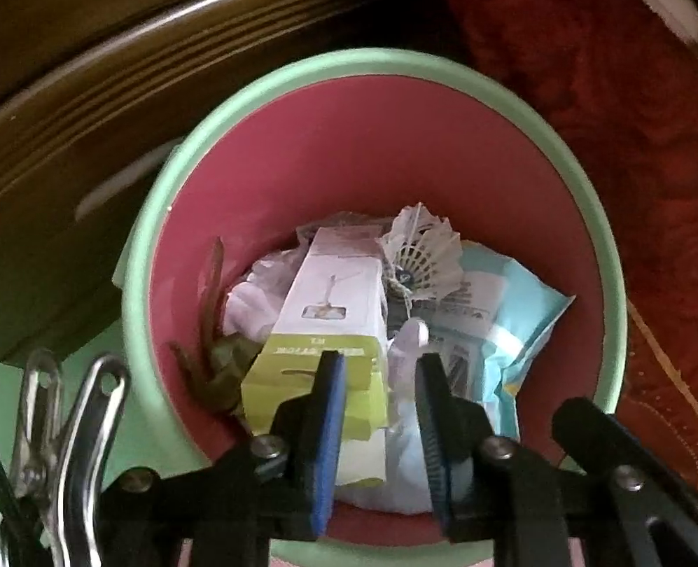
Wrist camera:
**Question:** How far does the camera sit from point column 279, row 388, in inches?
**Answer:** That's 6.7 in.

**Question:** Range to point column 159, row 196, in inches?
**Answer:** Somewhere near 6.8 in.

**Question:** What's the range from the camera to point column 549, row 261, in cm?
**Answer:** About 23.6 cm from the camera.

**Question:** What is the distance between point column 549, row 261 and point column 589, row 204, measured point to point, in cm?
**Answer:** Best guess: 4.5 cm.

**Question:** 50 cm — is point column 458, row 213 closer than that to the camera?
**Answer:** yep

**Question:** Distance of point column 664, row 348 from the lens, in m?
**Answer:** Close to 0.239 m.

